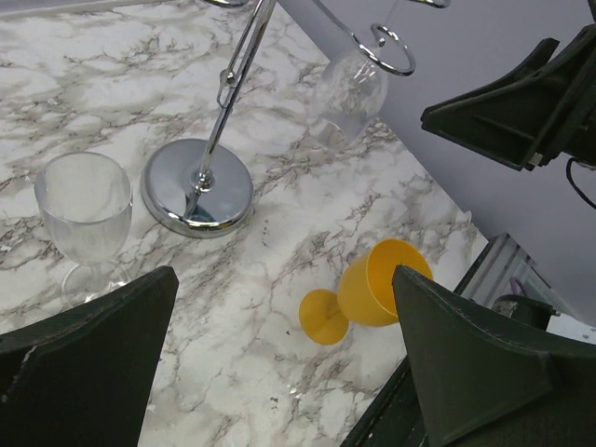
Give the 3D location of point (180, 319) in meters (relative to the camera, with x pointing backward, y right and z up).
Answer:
(-0.414, -0.138, -0.105)

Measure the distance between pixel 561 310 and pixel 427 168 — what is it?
1.257ft

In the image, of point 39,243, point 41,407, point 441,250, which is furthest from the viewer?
point 441,250

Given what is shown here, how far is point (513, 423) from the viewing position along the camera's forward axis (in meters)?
0.068

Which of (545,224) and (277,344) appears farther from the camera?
(545,224)

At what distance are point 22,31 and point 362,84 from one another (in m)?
0.481

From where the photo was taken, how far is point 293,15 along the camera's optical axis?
78.4cm

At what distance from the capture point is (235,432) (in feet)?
1.270

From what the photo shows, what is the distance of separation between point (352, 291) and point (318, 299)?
0.140 m

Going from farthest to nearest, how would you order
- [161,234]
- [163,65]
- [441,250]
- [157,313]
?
[441,250]
[163,65]
[161,234]
[157,313]

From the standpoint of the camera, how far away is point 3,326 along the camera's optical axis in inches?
13.56

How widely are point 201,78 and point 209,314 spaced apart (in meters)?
0.382

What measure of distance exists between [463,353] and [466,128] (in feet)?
0.787

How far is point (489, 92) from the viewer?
26.7cm

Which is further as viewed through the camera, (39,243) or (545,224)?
(545,224)

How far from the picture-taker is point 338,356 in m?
0.475

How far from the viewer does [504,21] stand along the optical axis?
562 mm

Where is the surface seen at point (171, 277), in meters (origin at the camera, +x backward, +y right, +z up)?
(-0.144, -0.051, -0.020)

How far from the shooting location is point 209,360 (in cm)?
40.7

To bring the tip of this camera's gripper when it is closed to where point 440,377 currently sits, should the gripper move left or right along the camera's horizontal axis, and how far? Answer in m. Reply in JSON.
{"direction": "right", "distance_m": 0.046}

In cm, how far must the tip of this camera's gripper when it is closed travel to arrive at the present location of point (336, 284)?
38.4

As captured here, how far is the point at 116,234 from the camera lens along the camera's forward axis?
25.0 cm

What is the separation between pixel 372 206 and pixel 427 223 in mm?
120

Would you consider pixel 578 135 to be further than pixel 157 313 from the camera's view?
Yes

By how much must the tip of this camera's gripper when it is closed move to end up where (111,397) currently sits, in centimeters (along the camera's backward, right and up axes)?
(5.1, -4.5, -2.7)

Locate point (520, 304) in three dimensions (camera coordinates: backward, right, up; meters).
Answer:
(-0.458, 0.277, -0.097)

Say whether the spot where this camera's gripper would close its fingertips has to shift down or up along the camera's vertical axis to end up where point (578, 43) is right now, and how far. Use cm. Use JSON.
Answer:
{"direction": "up", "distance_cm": 14.0}
